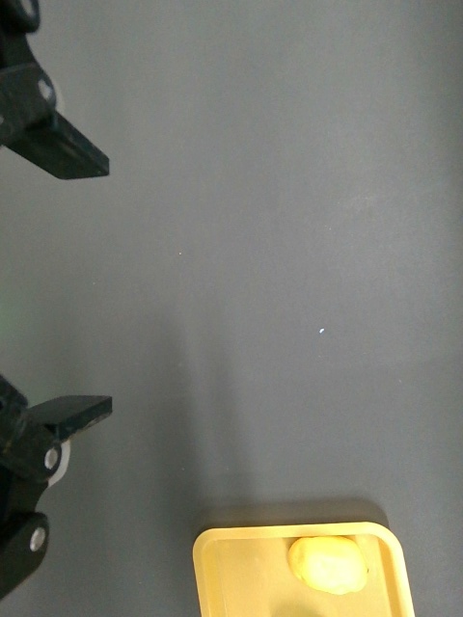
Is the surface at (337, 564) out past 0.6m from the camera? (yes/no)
No
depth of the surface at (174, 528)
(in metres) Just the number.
0.532
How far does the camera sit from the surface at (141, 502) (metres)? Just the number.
0.545
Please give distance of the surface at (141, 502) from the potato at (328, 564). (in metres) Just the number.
0.269
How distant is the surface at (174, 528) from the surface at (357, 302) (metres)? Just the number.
0.409
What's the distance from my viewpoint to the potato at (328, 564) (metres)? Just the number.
0.438
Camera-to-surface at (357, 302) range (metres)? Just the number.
0.485
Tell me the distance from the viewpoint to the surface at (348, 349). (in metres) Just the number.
0.485
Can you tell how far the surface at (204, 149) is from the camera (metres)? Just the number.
0.538
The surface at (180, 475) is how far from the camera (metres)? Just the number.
0.532
